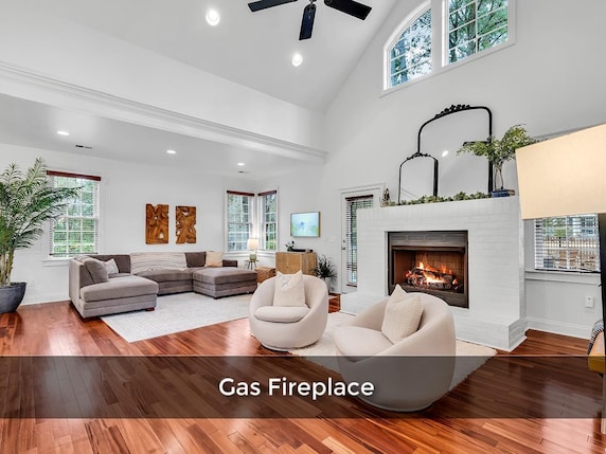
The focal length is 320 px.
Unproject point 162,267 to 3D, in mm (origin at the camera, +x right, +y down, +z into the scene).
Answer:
(-2977, 850, 6781)

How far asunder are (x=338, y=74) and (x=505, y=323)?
5032 millimetres

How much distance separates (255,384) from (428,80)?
16.7 ft

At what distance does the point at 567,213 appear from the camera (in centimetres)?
99

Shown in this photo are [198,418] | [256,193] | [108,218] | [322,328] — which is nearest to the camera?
[198,418]

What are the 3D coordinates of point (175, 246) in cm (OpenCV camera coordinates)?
(-297, 44, 745)

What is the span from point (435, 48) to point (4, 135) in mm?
6893

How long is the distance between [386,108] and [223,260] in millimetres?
4718

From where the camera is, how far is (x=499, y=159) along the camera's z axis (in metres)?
3.94

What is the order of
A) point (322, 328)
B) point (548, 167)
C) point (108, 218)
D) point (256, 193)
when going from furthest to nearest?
point (256, 193), point (108, 218), point (322, 328), point (548, 167)

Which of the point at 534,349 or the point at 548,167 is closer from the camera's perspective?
the point at 548,167

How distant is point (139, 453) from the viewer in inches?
70.4

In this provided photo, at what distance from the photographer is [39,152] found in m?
5.70

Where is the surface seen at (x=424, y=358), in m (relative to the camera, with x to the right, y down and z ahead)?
(0.77, 0.83, 2.06)

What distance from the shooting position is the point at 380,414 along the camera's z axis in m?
2.19

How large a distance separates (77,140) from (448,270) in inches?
239

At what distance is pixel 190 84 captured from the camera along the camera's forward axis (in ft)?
15.6

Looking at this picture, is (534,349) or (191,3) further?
(191,3)

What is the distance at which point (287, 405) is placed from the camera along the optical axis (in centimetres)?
230

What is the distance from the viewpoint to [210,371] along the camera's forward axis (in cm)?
283

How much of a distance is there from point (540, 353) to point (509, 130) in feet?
8.32

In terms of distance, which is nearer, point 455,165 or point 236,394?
point 236,394

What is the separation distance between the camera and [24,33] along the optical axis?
11.4 ft
